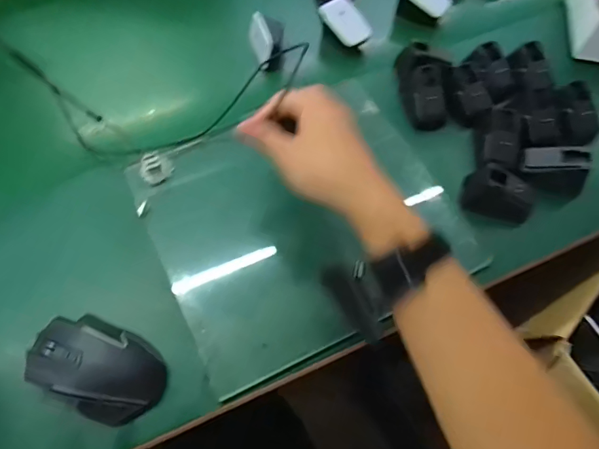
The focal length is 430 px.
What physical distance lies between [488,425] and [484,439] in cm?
1.0

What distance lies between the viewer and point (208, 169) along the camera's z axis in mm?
509

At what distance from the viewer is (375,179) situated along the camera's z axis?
32.5 centimetres

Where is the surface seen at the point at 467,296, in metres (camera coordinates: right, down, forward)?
(0.114, 0.050, 0.304)

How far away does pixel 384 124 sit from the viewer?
52.7cm

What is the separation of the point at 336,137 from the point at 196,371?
0.24 meters

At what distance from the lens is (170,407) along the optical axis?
1.220ft

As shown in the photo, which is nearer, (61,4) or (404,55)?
(404,55)

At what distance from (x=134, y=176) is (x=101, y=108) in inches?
20.60

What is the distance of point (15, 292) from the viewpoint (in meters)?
0.44

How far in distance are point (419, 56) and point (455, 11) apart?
19.7 centimetres

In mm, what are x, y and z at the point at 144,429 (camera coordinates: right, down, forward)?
(-134, 177, 362)

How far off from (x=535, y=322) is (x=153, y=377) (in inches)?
16.11

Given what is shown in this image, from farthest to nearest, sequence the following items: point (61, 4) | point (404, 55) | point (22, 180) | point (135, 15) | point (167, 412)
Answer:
point (135, 15)
point (61, 4)
point (404, 55)
point (22, 180)
point (167, 412)

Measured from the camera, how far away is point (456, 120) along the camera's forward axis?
531 millimetres

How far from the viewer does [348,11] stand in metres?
0.57

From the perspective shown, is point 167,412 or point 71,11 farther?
point 71,11

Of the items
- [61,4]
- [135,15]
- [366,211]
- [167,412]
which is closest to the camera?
[366,211]

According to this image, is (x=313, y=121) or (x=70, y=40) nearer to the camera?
(x=313, y=121)

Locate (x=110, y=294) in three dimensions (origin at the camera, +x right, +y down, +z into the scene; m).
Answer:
(-0.206, 0.077, 0.458)

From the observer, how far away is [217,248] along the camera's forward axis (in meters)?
0.56

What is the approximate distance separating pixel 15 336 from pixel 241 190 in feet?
0.98

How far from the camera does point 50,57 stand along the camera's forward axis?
77.0cm
